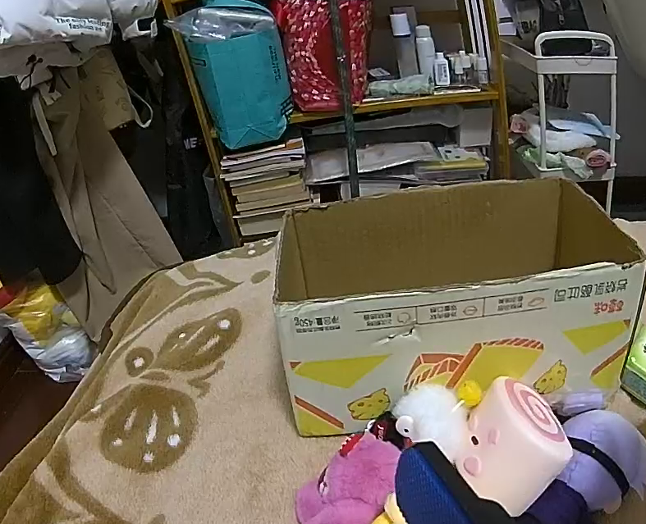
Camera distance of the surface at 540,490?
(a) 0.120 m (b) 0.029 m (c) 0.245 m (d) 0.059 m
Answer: c
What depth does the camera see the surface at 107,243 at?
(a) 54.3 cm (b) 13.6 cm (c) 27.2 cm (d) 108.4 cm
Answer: d
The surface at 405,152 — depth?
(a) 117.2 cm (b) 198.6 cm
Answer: a
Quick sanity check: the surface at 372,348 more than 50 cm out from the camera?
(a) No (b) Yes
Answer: a
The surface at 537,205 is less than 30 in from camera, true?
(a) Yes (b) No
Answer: a
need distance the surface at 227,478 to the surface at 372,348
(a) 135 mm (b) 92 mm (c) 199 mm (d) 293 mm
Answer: a
